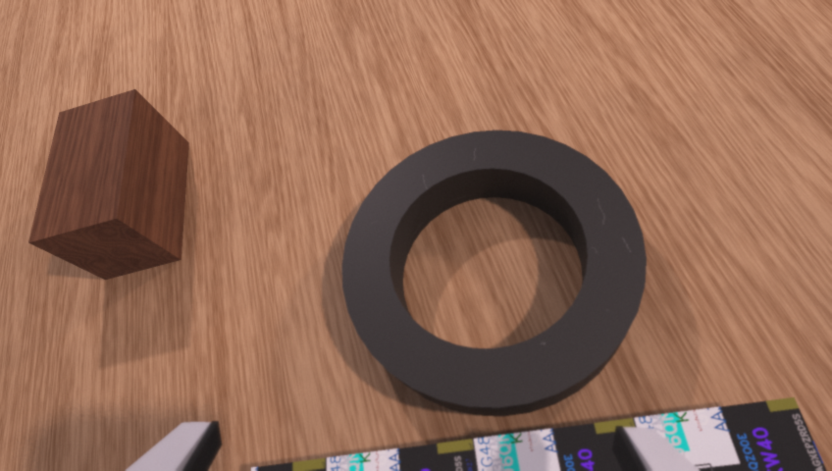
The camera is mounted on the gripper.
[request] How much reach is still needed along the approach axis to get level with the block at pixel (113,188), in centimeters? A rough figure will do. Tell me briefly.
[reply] About 11 centimeters, forward only.
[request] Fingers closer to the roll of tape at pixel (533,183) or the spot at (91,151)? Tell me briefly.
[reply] I'd say the roll of tape at pixel (533,183).
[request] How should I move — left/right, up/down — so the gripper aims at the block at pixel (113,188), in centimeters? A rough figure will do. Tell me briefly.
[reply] Shift it 14 centimeters to the left and 4 centimeters up.
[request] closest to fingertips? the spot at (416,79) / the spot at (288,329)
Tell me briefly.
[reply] Nearer: the spot at (288,329)
